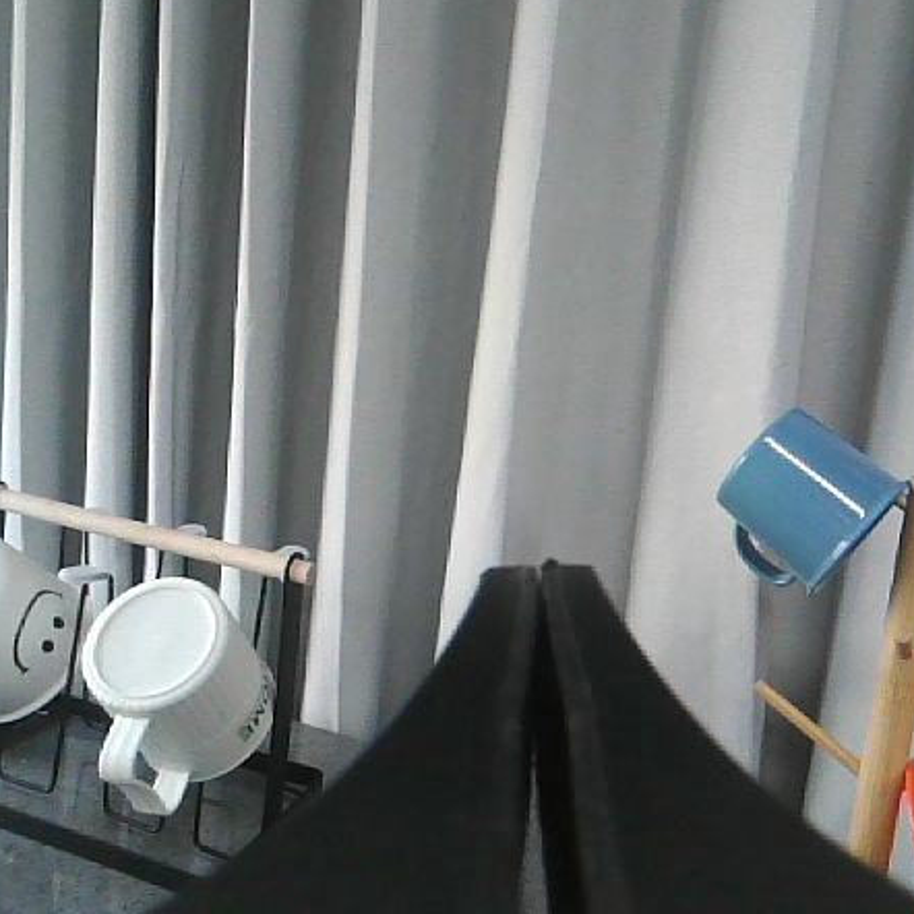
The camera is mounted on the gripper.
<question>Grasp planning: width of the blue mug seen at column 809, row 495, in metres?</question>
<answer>Somewhere near 0.070m.</answer>
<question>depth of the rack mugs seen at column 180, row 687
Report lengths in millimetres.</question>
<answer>523mm.</answer>
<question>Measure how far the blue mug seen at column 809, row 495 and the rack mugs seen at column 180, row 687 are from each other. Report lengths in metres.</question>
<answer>About 0.330m, straight-line.</answer>
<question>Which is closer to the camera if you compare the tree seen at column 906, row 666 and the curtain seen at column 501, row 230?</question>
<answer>That would be the tree.</answer>
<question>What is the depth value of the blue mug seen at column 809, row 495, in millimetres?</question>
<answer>Roughly 488mm.</answer>
